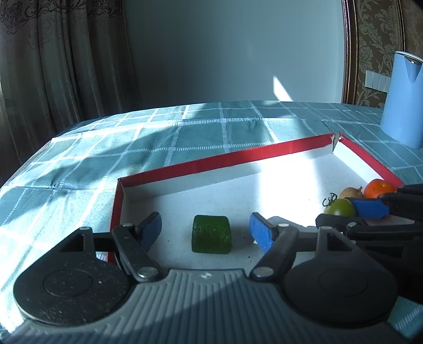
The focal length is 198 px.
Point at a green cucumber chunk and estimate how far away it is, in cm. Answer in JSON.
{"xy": [212, 234], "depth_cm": 14.7}
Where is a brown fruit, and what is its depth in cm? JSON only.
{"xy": [350, 192], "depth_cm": 17.1}
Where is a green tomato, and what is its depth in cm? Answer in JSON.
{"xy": [339, 208], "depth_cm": 14.8}
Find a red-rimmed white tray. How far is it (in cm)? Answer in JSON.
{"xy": [212, 161], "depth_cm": 23.1}
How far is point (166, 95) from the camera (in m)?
1.157
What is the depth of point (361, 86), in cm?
69.4
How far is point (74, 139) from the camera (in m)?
0.427
